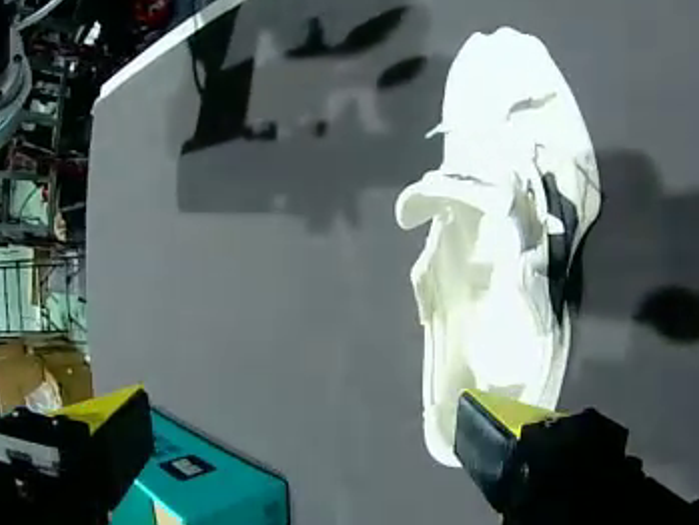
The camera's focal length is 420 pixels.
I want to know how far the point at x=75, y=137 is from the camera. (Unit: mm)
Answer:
2023
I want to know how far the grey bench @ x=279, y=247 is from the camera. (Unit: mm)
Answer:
451
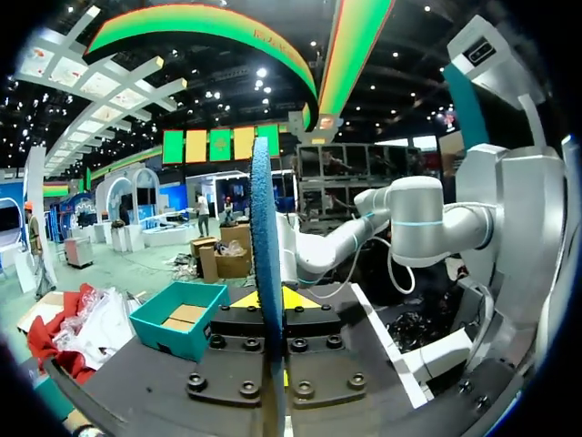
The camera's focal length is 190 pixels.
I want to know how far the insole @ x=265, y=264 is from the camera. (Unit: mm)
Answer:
80
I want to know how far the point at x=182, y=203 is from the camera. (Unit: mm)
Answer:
6666
